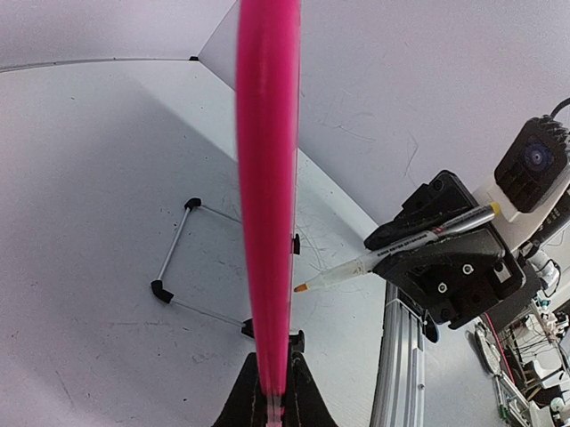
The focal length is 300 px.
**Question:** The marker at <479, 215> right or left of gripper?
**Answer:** right

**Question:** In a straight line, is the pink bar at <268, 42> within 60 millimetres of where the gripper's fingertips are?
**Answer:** No

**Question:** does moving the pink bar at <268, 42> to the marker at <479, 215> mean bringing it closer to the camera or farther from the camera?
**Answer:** farther

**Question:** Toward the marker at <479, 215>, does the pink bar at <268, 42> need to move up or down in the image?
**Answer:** down

